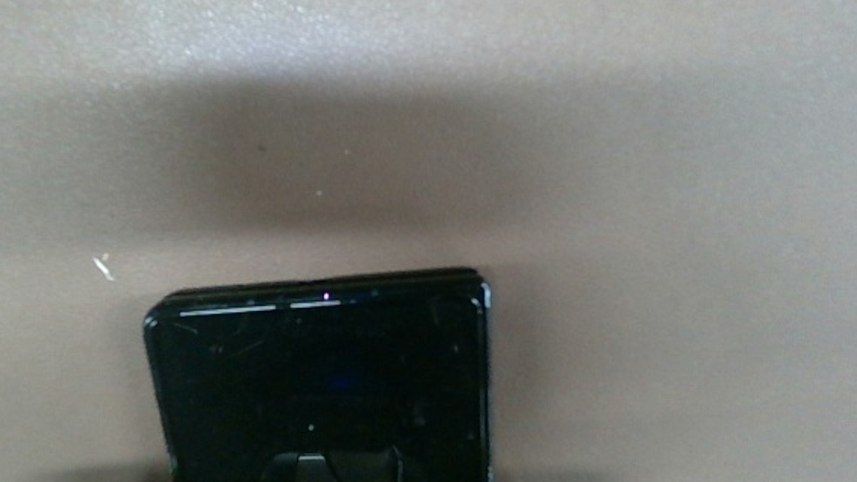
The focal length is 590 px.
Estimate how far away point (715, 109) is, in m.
0.118
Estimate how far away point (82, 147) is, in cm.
11.5
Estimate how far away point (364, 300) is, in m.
0.119
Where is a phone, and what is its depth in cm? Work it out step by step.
Location: (314, 397)
Endpoints: (172, 467), (490, 463)
Span in pixels = √((490 − 172)² + (467 − 463)²) = 318 px
Actual span ≈ 7.0 cm
Distance from the camera = focal length × actual span ÷ span in pixels = 590 × 7.0 ÷ 318 = 13.0 cm
